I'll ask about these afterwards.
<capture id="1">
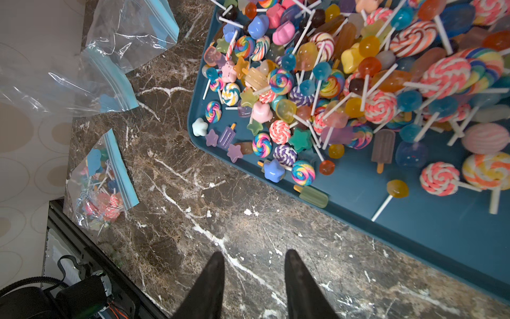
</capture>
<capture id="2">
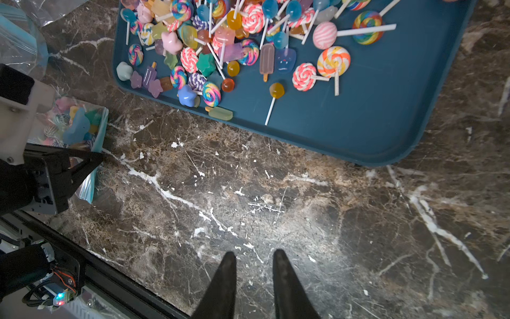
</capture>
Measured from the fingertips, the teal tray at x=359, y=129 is 5.8 inches away.
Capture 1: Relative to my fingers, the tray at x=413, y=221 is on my right.
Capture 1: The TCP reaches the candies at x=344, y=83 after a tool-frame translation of 3.1 inches to the right, 2.9 inches up and 4.1 inches forward.
